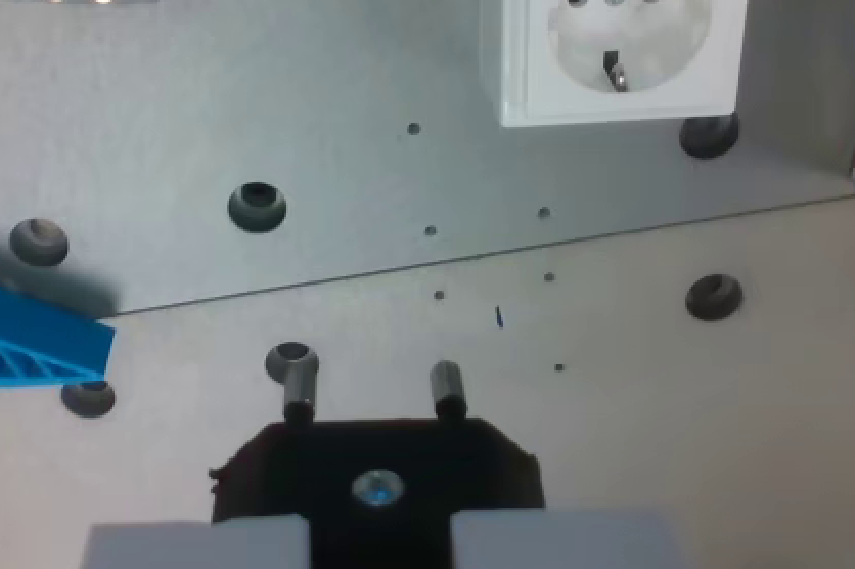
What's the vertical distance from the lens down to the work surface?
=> 34.2 cm.
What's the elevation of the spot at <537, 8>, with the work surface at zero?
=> 5.0 cm.
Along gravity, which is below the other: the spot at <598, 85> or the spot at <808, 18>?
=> The spot at <808, 18>.
